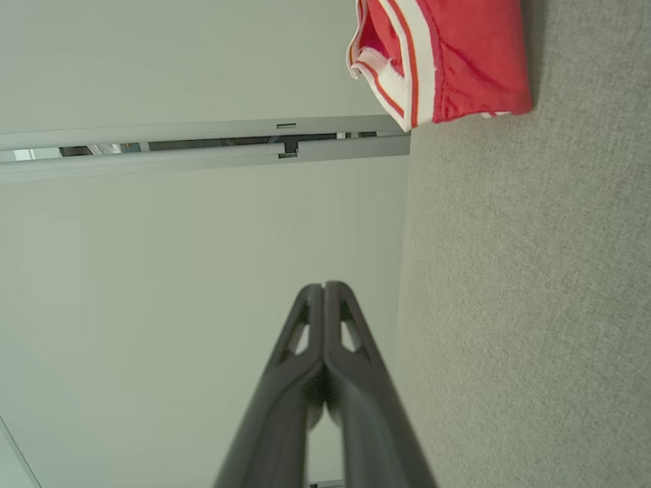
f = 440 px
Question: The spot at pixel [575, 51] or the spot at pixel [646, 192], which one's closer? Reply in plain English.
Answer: Comparing the spot at pixel [646, 192] and the spot at pixel [575, 51], the smaller distance from the camera belongs to the spot at pixel [646, 192].

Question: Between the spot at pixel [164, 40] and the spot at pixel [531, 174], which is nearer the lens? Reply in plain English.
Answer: The spot at pixel [531, 174] and the spot at pixel [164, 40] differ in depth, and the closer of them is the spot at pixel [531, 174].

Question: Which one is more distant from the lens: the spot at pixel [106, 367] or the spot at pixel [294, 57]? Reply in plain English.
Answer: In terms of distance to the camera, between the spot at pixel [106, 367] and the spot at pixel [294, 57] the larger belongs to the spot at pixel [106, 367].

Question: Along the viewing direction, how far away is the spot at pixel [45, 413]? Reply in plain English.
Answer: The z-distance from the camera to the spot at pixel [45, 413] is 103.3 cm.

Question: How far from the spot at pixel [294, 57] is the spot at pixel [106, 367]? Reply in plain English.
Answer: Measured point to point, the spot at pixel [106, 367] and the spot at pixel [294, 57] are 78.9 cm apart.

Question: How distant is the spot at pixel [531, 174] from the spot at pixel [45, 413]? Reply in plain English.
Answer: Taking depth into account, the spot at pixel [45, 413] and the spot at pixel [531, 174] are 121.6 cm apart.

